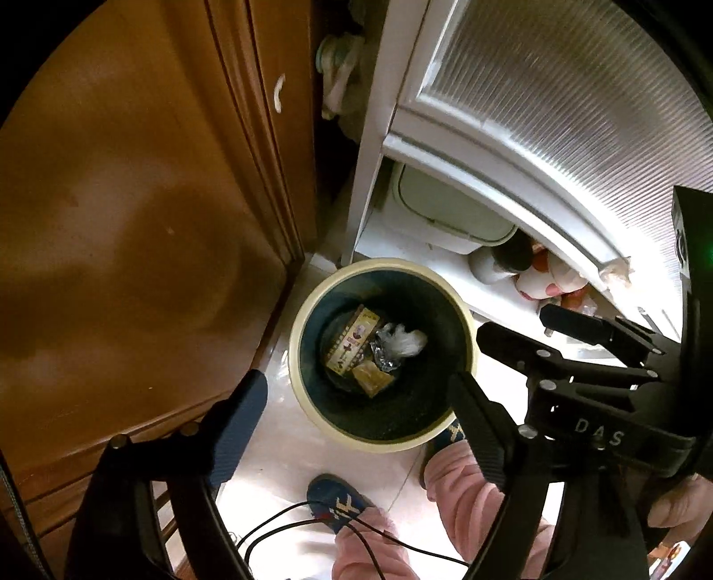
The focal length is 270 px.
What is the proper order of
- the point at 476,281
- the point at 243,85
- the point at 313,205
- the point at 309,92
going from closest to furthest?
the point at 243,85 → the point at 309,92 → the point at 313,205 → the point at 476,281

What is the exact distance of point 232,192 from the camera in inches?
6.19

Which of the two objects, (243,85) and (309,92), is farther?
(309,92)

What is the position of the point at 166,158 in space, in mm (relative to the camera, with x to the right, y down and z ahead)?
(-81, -62, 85)

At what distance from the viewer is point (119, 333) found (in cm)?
9.7

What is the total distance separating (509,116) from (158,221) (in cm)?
21.2

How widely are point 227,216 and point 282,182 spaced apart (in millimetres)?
73

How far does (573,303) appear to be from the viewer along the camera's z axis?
1.363 ft

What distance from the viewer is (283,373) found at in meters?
0.53

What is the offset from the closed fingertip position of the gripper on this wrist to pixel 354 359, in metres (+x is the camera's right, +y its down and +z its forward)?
(-0.002, 0.063, 0.340)

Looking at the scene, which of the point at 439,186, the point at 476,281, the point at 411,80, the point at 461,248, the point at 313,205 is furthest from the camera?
the point at 476,281

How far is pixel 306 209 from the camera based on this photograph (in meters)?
0.33

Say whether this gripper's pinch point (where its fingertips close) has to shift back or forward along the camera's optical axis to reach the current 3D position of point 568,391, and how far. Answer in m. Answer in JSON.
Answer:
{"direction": "back", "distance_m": 0.059}

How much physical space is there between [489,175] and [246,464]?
0.65 m

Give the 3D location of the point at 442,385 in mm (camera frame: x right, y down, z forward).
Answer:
(126, 121, 379)

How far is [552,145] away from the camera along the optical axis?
0.13m

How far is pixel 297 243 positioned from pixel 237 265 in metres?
0.15

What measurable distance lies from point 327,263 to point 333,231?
6.8cm

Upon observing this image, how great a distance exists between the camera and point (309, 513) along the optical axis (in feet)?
1.59

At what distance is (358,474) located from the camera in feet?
1.69

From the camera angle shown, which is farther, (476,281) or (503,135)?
(476,281)

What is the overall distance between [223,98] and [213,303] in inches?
6.14

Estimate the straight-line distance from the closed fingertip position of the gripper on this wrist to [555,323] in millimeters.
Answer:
150

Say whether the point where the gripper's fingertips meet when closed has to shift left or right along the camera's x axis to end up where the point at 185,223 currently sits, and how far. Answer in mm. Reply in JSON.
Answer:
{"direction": "left", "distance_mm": 92}

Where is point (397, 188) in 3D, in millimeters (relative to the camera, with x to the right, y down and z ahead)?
(49, -136, 304)

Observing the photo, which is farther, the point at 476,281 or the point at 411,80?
the point at 476,281

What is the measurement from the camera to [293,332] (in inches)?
11.99
